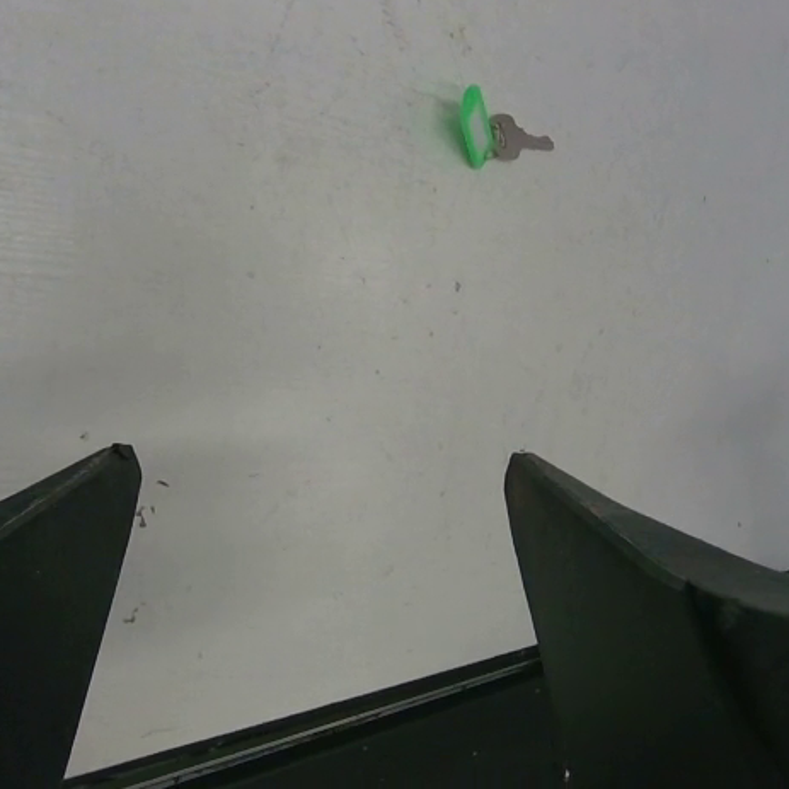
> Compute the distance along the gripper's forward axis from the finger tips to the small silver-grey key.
Roughly 10.3 in.
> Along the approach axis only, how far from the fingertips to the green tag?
Roughly 9.3 in.
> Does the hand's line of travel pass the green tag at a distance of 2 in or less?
No.
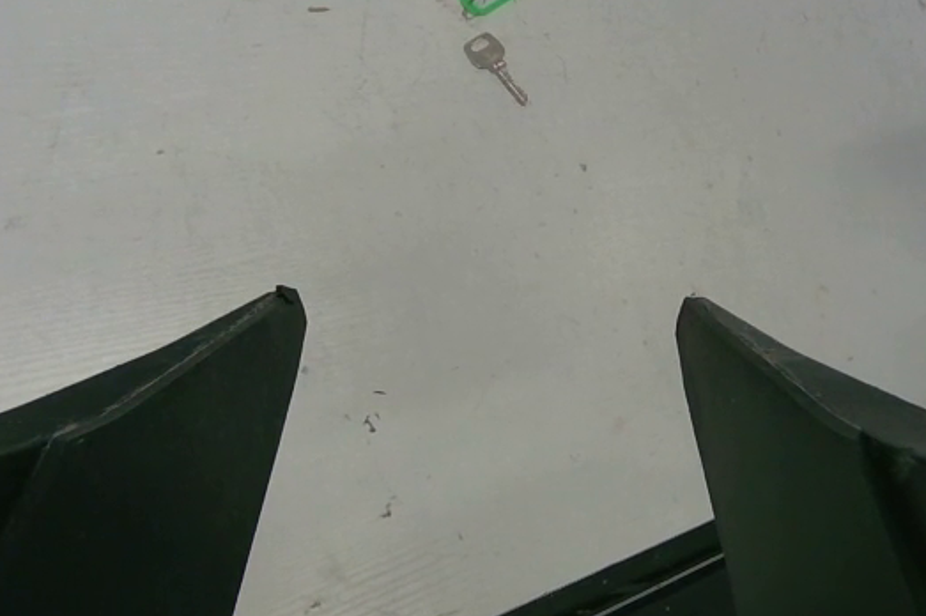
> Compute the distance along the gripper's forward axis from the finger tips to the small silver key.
Roughly 11.1 in.
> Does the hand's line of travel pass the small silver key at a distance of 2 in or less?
No.
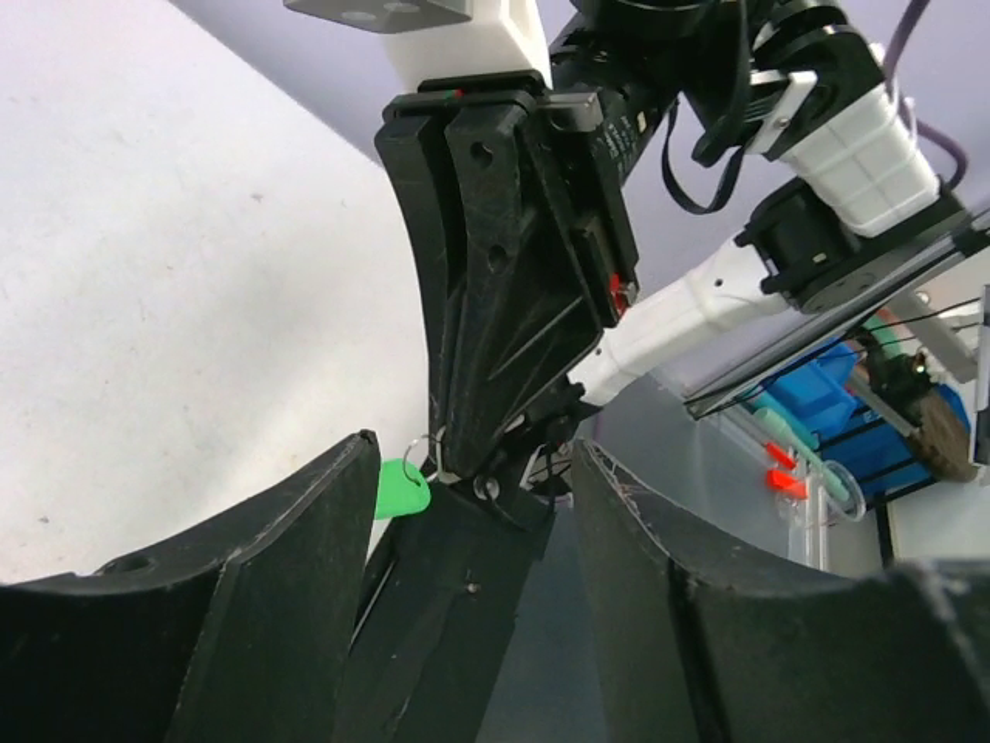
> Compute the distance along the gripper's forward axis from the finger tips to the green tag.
Roughly 1.0 in.
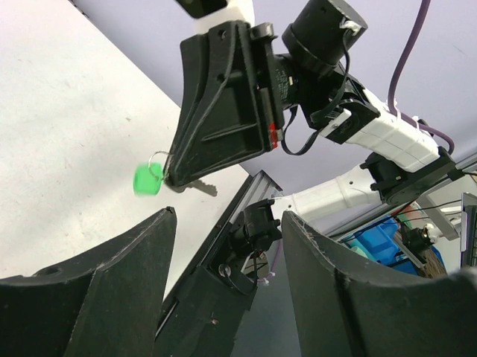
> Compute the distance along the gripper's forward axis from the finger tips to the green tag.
Roughly 1.4 in.
